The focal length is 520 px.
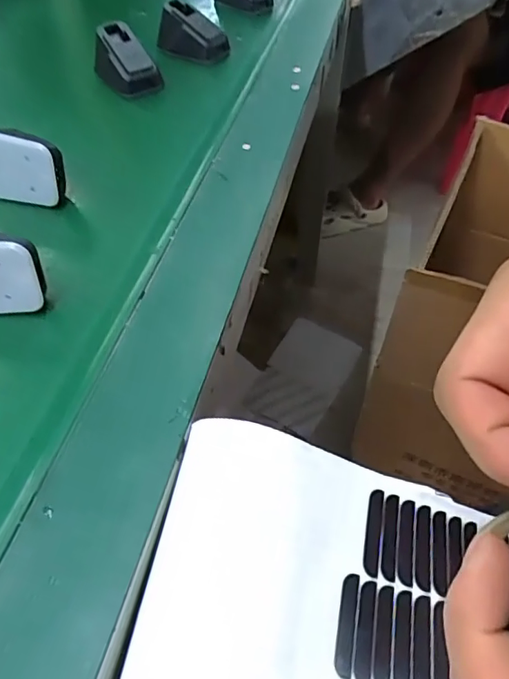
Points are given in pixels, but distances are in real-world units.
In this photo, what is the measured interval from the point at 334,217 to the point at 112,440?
1.280m

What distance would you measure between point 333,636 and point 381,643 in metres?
0.024

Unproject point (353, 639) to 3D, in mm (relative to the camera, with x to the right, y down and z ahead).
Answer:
(40, 122, 212)

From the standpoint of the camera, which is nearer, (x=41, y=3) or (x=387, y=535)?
(x=387, y=535)

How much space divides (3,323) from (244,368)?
2.722 feet

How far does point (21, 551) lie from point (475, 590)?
0.168 meters

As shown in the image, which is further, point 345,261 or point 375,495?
point 345,261

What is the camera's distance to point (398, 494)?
0.817ft

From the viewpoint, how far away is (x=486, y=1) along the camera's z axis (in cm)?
73.6

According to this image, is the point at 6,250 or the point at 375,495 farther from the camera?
the point at 6,250

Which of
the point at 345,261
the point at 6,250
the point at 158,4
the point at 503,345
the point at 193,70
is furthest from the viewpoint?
the point at 345,261

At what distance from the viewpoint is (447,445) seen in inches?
28.87

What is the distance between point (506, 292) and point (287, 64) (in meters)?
0.423

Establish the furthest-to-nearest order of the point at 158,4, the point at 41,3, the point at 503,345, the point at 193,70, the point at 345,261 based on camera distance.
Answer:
the point at 345,261
the point at 158,4
the point at 41,3
the point at 193,70
the point at 503,345

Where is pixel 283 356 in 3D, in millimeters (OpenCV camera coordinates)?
(64, 37, 1129)

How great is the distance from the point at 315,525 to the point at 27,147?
11.51 inches

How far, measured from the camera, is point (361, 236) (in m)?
1.435

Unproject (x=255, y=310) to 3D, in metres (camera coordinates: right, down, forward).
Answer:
(0.002, -0.068, 1.206)

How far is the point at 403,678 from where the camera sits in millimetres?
212

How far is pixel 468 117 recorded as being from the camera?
1421 mm

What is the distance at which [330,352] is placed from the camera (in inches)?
44.78

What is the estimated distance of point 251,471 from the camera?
0.229 metres

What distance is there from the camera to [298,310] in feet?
4.109
